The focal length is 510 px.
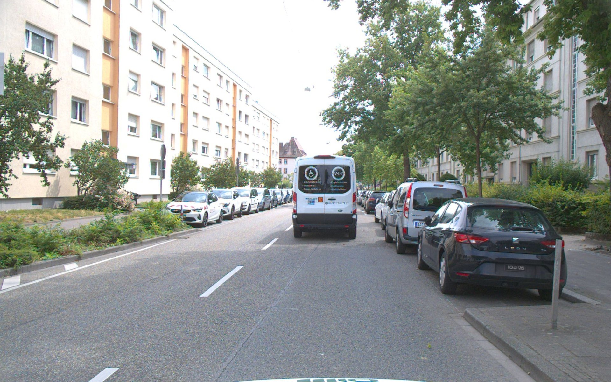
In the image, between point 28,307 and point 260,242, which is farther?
point 260,242

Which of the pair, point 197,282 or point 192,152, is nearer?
point 197,282

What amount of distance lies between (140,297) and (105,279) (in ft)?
6.62

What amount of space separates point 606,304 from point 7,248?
34.2ft

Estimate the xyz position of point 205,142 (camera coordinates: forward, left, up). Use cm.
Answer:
(5790, 1182, 484)

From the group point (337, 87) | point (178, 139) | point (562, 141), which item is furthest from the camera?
point (337, 87)

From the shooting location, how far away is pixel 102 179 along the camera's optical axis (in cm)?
2711

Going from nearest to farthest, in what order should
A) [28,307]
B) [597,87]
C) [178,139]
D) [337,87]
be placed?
[28,307] < [597,87] < [178,139] < [337,87]

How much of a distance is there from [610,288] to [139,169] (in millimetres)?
32991

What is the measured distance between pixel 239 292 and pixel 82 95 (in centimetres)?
2554

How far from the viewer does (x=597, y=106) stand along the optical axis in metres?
12.6

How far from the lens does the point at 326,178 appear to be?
1511 cm

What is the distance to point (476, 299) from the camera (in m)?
7.19

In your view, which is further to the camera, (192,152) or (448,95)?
(192,152)

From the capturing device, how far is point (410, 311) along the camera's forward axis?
6.41 m

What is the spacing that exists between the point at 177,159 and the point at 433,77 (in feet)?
88.3

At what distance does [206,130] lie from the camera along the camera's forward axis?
58173 millimetres

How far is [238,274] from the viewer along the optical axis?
29.5ft

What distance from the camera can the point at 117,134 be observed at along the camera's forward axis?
33166mm

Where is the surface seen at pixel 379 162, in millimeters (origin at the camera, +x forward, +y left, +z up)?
(74728, -9974, 3480)

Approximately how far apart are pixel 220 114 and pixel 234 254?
5304 centimetres

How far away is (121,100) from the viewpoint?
33.5 metres

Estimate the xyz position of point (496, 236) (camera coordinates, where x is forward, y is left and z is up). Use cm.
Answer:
(722, -262, -65)
